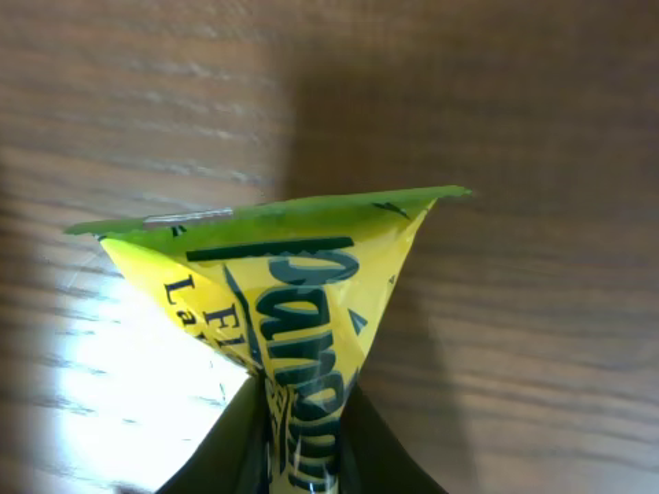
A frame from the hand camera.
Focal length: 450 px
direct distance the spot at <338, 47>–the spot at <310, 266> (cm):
6
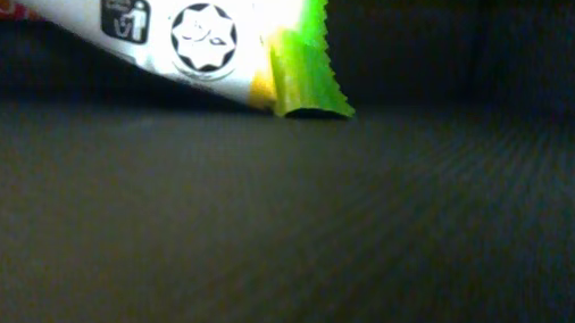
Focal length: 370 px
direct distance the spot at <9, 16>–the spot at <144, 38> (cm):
4
